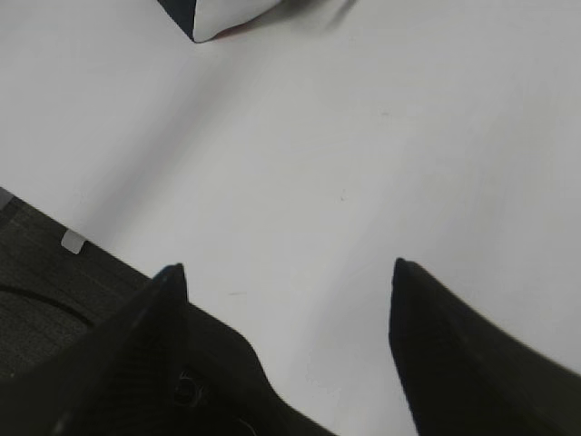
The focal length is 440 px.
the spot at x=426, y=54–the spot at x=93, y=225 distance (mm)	358
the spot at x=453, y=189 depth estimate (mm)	388
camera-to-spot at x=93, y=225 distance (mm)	392
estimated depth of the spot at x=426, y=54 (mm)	454
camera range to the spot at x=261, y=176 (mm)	406
